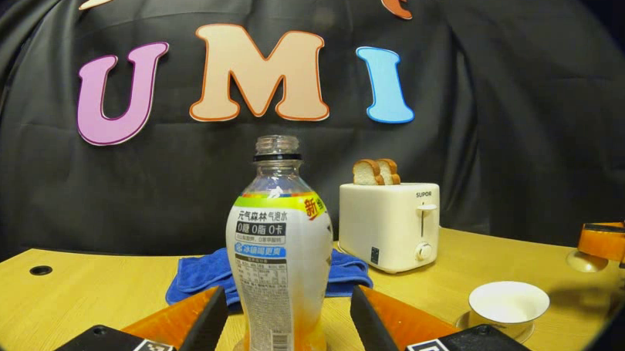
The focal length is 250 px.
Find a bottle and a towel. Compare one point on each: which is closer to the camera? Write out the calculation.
Bottle: at (279, 227), depth ≈ 12.3 cm
Towel: at (204, 271), depth ≈ 35.5 cm
Depths: 12.3 < 35.5
Closer to the camera: bottle
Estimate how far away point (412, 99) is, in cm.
77.8
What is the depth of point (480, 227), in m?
0.783
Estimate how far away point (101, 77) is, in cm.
54.0
